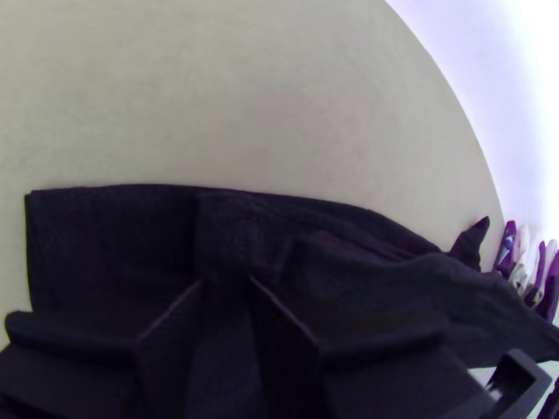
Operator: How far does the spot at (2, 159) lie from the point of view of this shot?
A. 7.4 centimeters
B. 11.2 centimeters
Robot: A.
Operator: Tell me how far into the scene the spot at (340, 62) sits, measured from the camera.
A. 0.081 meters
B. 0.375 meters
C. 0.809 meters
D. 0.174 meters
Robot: D.
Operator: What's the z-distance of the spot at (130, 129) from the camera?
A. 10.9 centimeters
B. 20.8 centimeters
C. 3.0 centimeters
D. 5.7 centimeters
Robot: A.
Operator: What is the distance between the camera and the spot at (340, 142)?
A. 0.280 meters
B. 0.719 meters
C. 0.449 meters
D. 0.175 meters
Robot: D.
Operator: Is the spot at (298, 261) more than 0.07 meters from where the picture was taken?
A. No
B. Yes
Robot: B.
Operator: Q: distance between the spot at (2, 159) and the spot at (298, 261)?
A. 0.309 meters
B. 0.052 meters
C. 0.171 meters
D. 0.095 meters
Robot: C.
